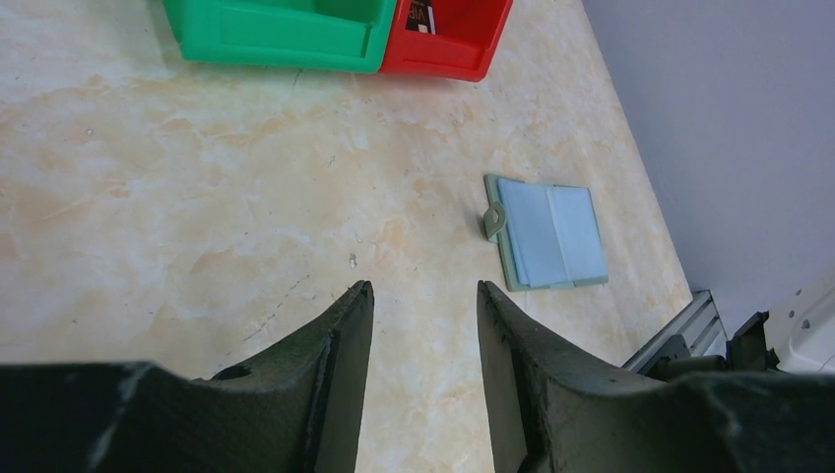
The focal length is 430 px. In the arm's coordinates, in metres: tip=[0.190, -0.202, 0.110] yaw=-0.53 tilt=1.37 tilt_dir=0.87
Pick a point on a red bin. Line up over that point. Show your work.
Red bin: at (450, 53)
Where the gripper would land: (299, 337)
Offset right in the picture: about 0.075 m
Offset up in the picture: about 0.221 m
Picture right, in the arm's axes = (cos(yaw), sin(yaw)) = (cos(-0.53), sin(-0.53)) = (0.863, -0.506)
Picture up, in the arm's axes = (-sin(yaw), cos(yaw)) = (0.506, 0.863)
Move = offset right * picture right + offset up * picture up = 0.075 * (0.863, -0.506) + 0.221 * (0.506, 0.863) = (0.177, 0.153) m
Target = tip + move = (0.190, -0.202) + (0.177, 0.153) = (0.367, -0.049) m
Length of the move = sqrt(0.177^2 + 0.153^2) = 0.234 m
Lined up before moving (within 0.02 m)? 0.234 >= 0.02, so no
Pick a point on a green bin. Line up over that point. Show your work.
Green bin: at (290, 33)
Where the gripper would land: (299, 337)
Offset right in the picture: about -0.046 m
Offset up in the picture: about 0.144 m
Picture right, in the arm's axes = (cos(yaw), sin(yaw)) = (cos(-0.53), sin(-0.53)) = (0.863, -0.506)
Picture up, in the arm's axes = (-sin(yaw), cos(yaw)) = (0.506, 0.863)
Move = offset right * picture right + offset up * picture up = -0.046 * (0.863, -0.506) + 0.144 * (0.506, 0.863) = (0.033, 0.148) m
Target = tip + move = (0.190, -0.202) + (0.033, 0.148) = (0.223, -0.054) m
Length of the move = sqrt(0.033^2 + 0.148^2) = 0.152 m
Lined up before moving (within 0.02 m)? 0.152 >= 0.02, so no
